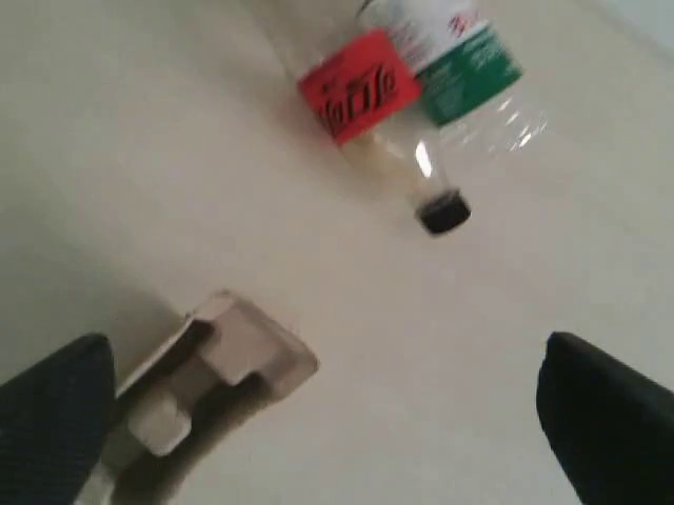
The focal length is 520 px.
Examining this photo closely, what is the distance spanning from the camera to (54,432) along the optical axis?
0.093 metres

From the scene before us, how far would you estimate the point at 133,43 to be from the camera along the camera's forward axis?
310mm

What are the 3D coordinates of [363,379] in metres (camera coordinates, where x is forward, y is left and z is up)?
(0.335, -0.018, -0.095)

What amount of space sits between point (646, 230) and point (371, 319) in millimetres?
246

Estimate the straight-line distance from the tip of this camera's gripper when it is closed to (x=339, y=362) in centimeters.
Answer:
21.7

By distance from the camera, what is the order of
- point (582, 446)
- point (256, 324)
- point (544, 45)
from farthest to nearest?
point (544, 45), point (256, 324), point (582, 446)

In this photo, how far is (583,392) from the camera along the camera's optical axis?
0.104 metres

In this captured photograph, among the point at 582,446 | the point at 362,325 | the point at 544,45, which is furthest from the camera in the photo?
the point at 544,45

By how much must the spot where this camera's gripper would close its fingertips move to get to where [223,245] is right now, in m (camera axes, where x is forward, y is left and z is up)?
(0.193, 0.067, 0.023)

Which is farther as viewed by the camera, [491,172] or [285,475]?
[491,172]

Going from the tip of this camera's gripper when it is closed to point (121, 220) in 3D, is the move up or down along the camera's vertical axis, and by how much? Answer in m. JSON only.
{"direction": "up", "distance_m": 0.038}

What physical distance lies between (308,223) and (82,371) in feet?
0.766

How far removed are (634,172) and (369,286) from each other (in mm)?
248

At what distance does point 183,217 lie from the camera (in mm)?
307

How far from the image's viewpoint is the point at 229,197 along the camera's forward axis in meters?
0.317

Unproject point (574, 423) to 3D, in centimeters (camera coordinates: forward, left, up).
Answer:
(10.7, -4.9, -3.9)

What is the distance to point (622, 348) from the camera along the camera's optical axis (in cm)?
40.3

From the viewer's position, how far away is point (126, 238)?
297 millimetres

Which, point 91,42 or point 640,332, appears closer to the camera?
point 91,42

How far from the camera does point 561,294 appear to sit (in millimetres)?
389

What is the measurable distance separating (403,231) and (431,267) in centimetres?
3.2

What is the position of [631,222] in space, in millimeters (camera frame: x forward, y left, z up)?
(416, -235, 7)

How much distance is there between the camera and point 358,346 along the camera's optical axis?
33.6cm

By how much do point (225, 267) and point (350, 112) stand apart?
0.389 ft

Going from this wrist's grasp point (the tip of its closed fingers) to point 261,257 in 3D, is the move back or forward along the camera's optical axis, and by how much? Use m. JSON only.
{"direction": "forward", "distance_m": 0.200}

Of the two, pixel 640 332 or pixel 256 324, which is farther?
pixel 640 332

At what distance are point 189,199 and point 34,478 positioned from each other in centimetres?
23.3
